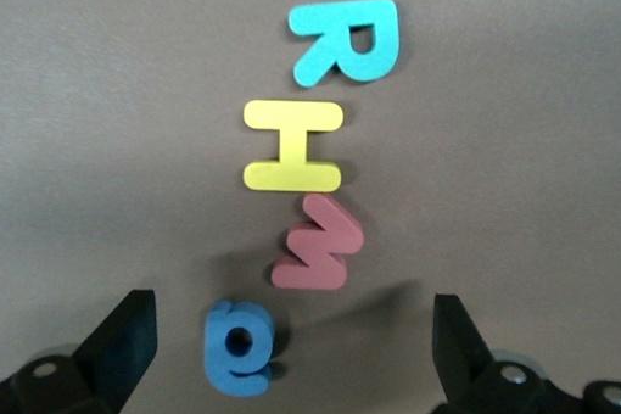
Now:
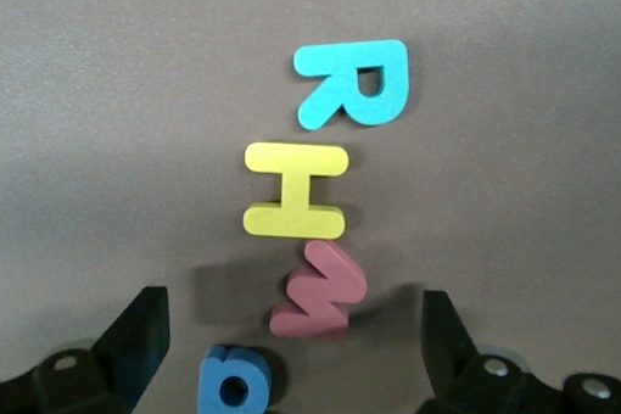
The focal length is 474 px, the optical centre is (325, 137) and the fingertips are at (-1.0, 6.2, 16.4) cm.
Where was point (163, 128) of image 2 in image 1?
[165, 90]
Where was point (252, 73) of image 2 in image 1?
[249, 35]
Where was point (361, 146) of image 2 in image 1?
[354, 103]
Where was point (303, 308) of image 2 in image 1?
[303, 259]
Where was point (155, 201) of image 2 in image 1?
[159, 162]
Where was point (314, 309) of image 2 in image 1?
[314, 261]
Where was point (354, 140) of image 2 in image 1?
[348, 97]
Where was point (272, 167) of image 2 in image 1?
[270, 124]
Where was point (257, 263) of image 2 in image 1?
[258, 219]
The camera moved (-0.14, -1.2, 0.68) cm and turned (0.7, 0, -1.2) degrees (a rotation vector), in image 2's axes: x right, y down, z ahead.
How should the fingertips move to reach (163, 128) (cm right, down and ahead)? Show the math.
Match in image 1: (165, 90)
Lens distortion: small
Without the rotation = (165, 90) rotated by (-0.7, 0, 1.2) degrees = (166, 93)
Shift in y = 93 - 128 = -35 px
Pixels from centre = 93 - 137 = -44 px
Depth = (focal length * move down - pixels from centre * move ahead) / shift = (474 * (-1.2) - (-44) * 0.68) / (-35) = (-568.8 - (-29.92)) / (-35) = -538.88 / (-35) = 15.4 cm
Right of the camera = (x - centre x) * depth / focal length = (163 - 325) * 15.4 / 474 = -5.3 cm
Down from the camera = (y - centre y) * depth / focal length = (128 - 137) * 15.4 / 474 = -0.3 cm
Offset = (right, down, depth) - fingertips = (-5.3, -0.3, 15.4) - (-1.0, 6.2, 16.4) = (-4.3, -6.5, -1.0) cm
Would the fingertips close on that exact spot? no
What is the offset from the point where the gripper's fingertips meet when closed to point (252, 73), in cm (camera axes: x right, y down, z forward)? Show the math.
Match in image 1: (249, 35)
Lens distortion: small
Without the rotation = (249, 35) rotated by (-0.7, 0, 1.2) degrees = (251, 39)
Shift in y = 39 - 73 = -34 px
Pixels from centre = 39 - 137 = -98 px
Depth = (focal length * move down - pixels from centre * move ahead) / shift = (474 * (-1.2) - (-98) * 0.68) / (-34) = (-568.8 - (-66.64)) / (-34) = -502.16 / (-34) = 14.8 cm
Right of the camera = (x - centre x) * depth / focal length = (252 - 325) * 14.8 / 474 = -2.3 cm
Down from the camera = (y - centre y) * depth / focal length = (73 - 137) * 14.8 / 474 = -2.0 cm
Offset = (right, down, depth) - fingertips = (-2.3, -2.0, 14.8) - (-1.0, 6.2, 16.4) = (-1.3, -8.2, -1.6) cm
Would the fingertips close on that exact spot? no
